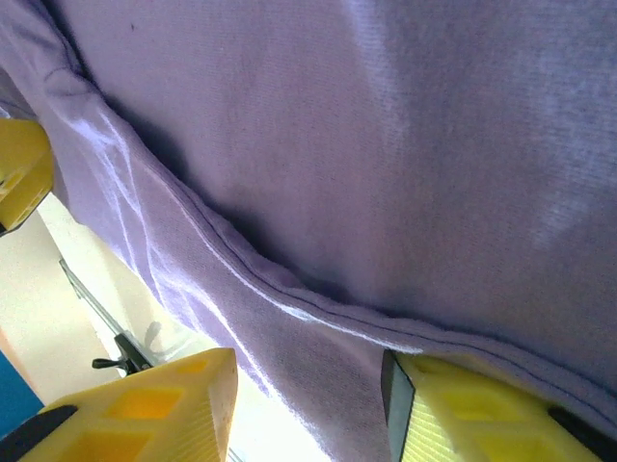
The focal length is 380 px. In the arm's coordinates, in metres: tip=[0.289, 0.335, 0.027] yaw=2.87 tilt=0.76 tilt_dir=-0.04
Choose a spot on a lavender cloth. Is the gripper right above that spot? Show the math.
Lavender cloth: pixel (367, 175)
Spot straight below the gripper: (336, 343)
Error right in the picture ≈ 0.002 m
Error up in the picture ≈ 0.048 m
Picture right, in the arm's axes = (cos(yaw), sin(yaw)) = (cos(2.87), sin(2.87)) = (-0.963, 0.268)
Picture up, in the arm's axes = (-sin(yaw), cos(yaw)) = (-0.268, -0.963)
Move = error right · picture right + error up · picture up = 0.002 · (-0.963, 0.268) + 0.048 · (-0.268, -0.963) = (-0.015, -0.046) m
Goal = tip + move = (0.289, 0.335) + (-0.015, -0.046) = (0.274, 0.289) m
Length of the move = √((-0.015)² + (-0.046)²) = 0.048 m
Lined up (within 0.02 m)? 0.048 ≥ 0.02, so no
